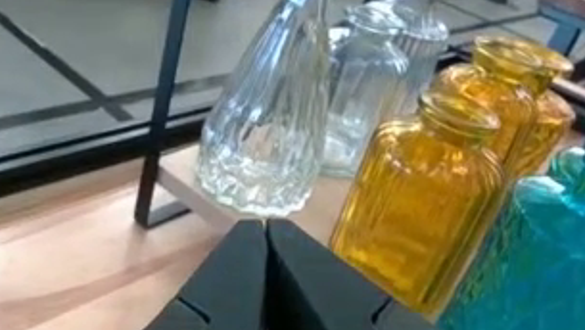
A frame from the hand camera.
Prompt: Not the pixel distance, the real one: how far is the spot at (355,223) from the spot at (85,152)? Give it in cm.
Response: approx. 19.2 cm

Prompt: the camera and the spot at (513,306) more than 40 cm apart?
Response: no

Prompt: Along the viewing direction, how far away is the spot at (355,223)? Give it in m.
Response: approx. 0.299 m

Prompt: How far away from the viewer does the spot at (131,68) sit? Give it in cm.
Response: approx. 250.3 cm

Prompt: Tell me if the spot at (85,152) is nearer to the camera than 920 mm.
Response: yes

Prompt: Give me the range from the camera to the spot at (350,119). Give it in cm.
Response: approx. 37.6 cm

